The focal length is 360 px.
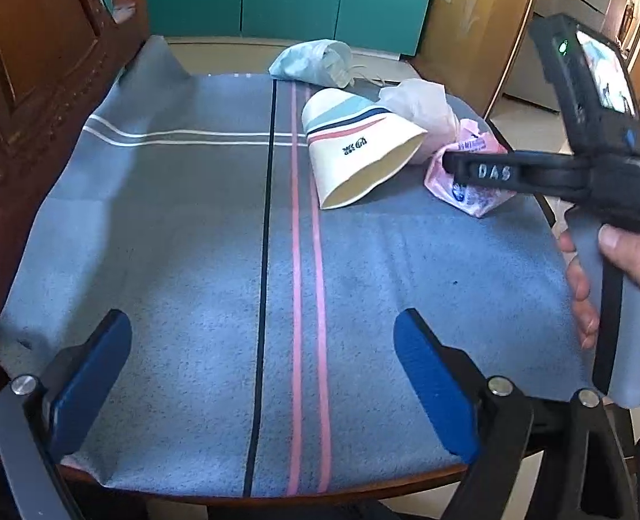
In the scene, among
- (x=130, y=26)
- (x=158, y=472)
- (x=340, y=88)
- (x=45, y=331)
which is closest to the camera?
(x=158, y=472)

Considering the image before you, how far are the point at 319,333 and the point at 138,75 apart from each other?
28.7 cm

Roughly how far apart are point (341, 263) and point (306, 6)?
146.8cm

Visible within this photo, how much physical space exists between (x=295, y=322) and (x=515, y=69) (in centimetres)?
185.0

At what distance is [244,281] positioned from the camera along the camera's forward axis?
214 mm

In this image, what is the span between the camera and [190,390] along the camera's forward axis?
0.557 ft

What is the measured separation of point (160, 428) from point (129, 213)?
0.502 ft

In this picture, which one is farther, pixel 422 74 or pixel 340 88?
pixel 422 74

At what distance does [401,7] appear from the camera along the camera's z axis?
128.0 cm

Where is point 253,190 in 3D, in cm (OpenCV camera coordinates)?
(-5.0, -5.2, 25.9)

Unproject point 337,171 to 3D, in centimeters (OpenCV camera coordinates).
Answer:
(1.3, -6.2, 24.5)

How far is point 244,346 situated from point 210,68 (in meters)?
1.315

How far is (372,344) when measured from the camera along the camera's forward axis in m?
0.205

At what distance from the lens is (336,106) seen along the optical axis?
26.4 cm

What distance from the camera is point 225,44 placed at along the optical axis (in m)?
1.315

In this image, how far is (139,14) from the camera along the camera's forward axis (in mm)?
259

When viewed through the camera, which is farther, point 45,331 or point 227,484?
point 45,331

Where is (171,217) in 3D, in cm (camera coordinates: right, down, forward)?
(-10.4, -2.8, 23.1)

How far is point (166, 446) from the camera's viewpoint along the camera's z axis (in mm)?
145

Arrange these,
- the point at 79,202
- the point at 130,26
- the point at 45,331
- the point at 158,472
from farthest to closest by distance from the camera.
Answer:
the point at 130,26, the point at 79,202, the point at 45,331, the point at 158,472

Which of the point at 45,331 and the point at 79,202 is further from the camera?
the point at 79,202

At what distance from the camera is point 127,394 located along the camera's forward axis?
0.517 ft

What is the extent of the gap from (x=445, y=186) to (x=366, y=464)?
0.695 feet
